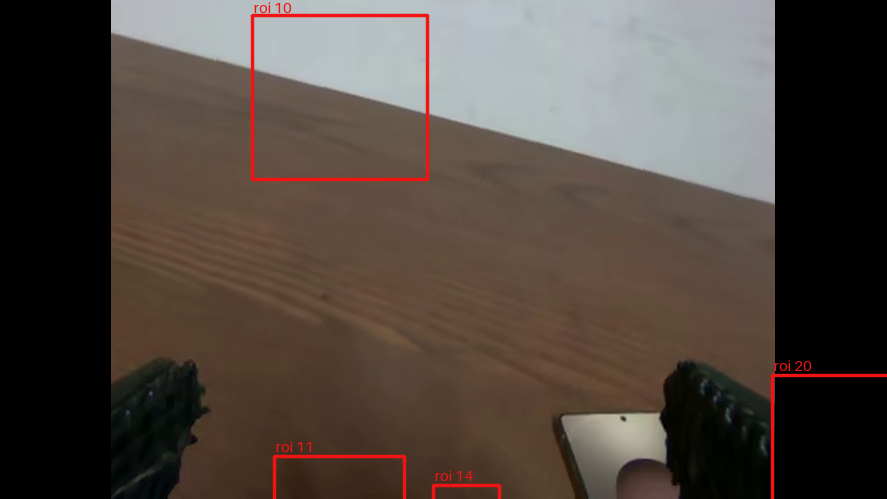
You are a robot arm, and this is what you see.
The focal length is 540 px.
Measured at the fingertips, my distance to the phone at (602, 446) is 22.4 cm.
